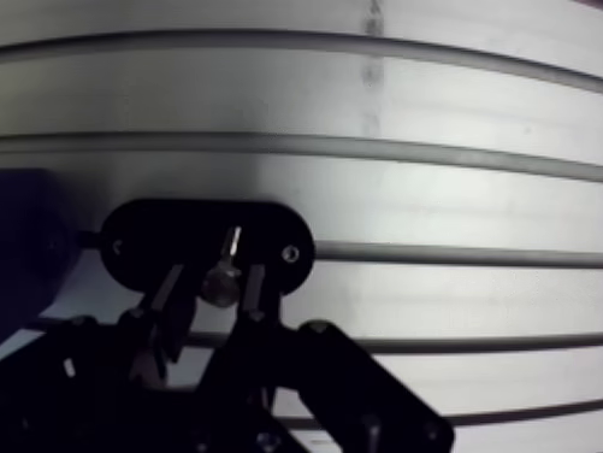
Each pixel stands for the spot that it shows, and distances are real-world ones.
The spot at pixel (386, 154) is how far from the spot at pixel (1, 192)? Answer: 18.2 centimetres
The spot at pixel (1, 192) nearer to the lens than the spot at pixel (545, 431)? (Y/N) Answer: Y
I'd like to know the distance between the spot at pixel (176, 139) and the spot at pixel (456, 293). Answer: 16.1 centimetres
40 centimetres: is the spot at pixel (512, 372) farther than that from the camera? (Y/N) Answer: N
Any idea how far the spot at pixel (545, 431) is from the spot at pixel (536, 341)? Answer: 7.0 centimetres
